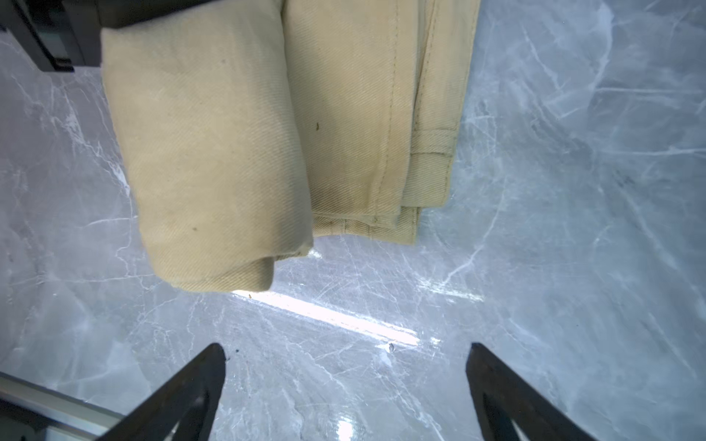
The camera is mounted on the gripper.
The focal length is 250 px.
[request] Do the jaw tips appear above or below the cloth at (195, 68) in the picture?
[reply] below
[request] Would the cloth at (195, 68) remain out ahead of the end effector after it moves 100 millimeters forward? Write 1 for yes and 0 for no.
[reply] 0
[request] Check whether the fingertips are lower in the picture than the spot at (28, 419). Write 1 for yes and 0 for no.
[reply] 0
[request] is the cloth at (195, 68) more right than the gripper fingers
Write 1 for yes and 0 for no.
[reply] 0
